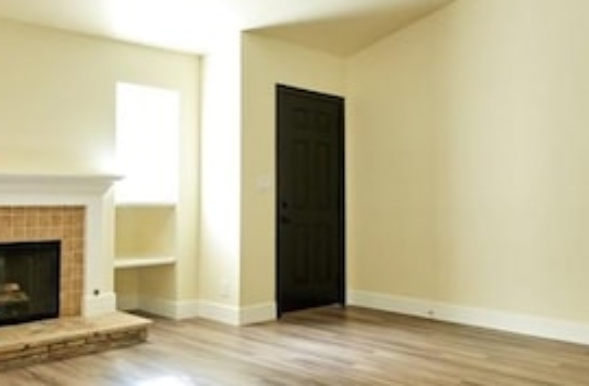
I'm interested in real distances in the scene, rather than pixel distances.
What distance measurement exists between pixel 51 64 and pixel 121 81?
0.67 meters

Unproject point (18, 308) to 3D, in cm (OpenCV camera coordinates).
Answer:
(-209, 88, 407)

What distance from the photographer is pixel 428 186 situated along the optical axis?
5.79 metres

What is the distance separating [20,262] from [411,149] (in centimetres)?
376

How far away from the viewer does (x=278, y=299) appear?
5476mm

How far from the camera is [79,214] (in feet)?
14.5

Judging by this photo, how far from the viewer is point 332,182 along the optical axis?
6.17m

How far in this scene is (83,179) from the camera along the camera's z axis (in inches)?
168

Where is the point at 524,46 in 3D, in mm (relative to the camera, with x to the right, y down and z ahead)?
(1844, -1233, 5265)

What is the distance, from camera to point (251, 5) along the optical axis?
4602 millimetres

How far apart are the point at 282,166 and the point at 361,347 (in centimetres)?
183

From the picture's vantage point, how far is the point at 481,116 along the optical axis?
5509 mm

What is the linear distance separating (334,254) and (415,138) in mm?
1410

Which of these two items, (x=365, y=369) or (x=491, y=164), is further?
(x=491, y=164)

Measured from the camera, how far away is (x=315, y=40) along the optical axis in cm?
570

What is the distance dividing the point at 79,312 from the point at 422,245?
323 cm

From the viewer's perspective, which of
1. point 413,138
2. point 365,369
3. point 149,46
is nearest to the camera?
point 365,369

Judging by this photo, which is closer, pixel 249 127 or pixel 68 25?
pixel 68 25

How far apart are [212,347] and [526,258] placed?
2.73 m

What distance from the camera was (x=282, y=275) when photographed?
5.55m

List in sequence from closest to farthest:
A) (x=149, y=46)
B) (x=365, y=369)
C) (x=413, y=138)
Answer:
(x=365, y=369) < (x=149, y=46) < (x=413, y=138)

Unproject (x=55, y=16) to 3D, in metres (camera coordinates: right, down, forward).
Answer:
(-1.82, -1.35, 4.08)

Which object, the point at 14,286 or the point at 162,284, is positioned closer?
the point at 14,286
